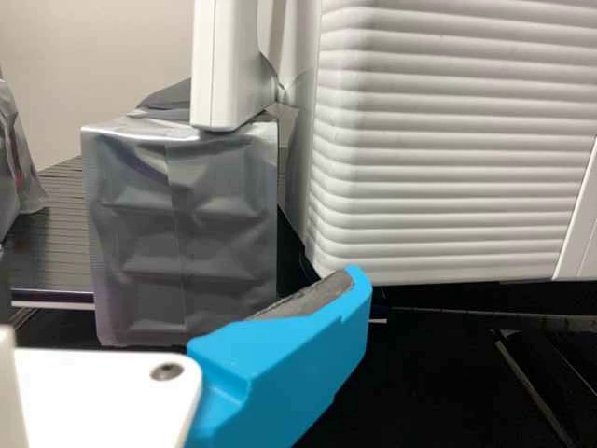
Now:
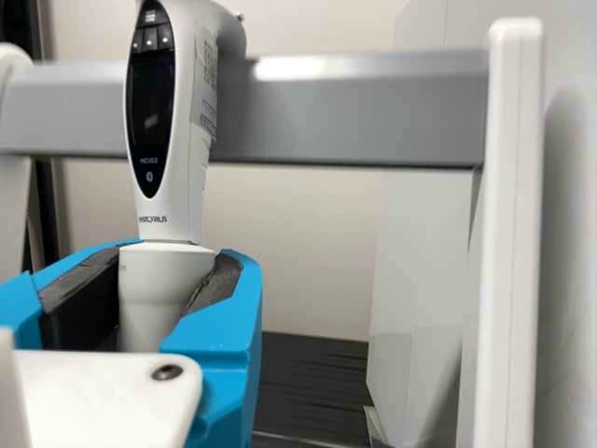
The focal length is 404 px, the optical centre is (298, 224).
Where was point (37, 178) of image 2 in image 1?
out of view
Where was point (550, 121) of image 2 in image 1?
out of view
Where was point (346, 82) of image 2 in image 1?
out of view
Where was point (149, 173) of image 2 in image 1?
out of view
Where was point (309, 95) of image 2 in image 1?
out of view
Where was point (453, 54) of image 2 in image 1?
out of view
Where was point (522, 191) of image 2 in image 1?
out of view
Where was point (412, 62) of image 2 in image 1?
out of view
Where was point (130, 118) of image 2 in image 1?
out of view
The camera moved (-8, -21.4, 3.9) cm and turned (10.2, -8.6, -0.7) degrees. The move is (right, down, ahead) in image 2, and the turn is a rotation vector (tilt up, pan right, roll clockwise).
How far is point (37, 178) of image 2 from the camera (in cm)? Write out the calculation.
In image 1: out of view, so can't triangulate
Estimated depth ≈ 93.4 cm
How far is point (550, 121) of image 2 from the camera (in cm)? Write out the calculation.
In image 1: out of view, so can't triangulate
Estimated depth ≈ 18.9 cm
